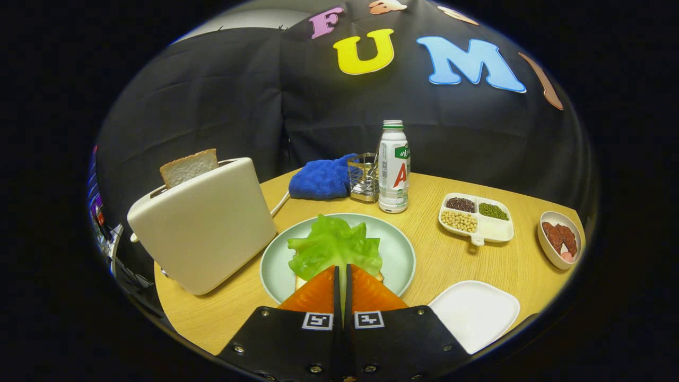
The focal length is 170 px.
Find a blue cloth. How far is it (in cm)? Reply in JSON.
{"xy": [322, 179], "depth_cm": 41.2}
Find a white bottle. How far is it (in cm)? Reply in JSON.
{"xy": [394, 167], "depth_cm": 31.2}
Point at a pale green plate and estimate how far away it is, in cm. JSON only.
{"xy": [399, 249], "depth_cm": 22.3}
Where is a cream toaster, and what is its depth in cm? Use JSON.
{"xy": [207, 228], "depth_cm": 16.0}
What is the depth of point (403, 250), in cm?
21.7
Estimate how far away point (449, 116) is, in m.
0.440
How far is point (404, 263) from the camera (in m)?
0.199
